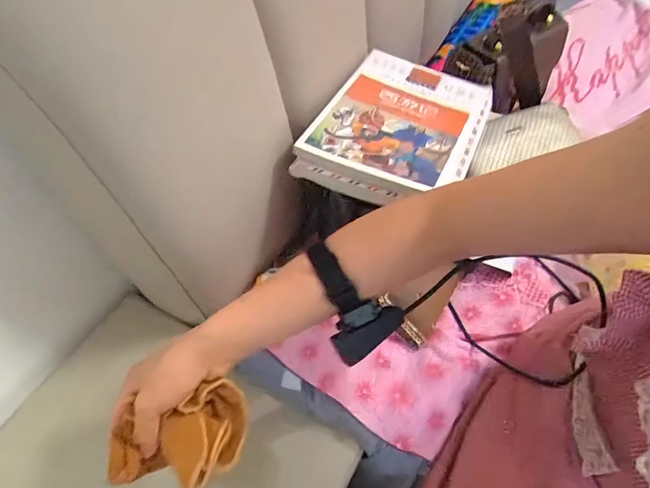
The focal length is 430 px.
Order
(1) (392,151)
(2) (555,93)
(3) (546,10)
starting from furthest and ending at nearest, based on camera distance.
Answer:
(2) (555,93)
(3) (546,10)
(1) (392,151)

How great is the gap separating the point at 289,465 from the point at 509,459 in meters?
0.338

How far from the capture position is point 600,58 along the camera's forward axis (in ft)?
2.976

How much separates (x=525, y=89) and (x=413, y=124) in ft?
1.287

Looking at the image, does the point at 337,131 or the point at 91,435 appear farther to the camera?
the point at 91,435

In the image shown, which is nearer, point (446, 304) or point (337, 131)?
point (337, 131)

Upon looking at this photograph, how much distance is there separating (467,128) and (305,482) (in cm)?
56.1

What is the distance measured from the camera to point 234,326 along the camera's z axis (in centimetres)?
38.3

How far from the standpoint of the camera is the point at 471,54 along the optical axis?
0.742 metres

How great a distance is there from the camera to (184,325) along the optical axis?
627 mm

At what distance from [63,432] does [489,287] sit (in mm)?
635

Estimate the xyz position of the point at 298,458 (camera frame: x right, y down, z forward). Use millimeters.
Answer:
(-42, 331, 669)

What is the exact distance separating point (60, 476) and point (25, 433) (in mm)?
74

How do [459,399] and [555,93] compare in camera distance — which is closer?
[459,399]

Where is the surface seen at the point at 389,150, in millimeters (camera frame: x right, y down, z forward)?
(74, -107, 494)

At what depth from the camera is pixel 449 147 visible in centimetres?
49.3

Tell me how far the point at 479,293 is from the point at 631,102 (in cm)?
55.8

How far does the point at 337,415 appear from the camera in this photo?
0.515m

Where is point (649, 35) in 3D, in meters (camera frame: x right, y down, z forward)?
(0.725, -0.466, 0.964)

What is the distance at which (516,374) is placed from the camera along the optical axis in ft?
1.628

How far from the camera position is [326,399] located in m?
0.515

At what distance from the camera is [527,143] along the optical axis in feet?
2.348

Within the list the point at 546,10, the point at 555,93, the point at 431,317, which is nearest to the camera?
the point at 431,317
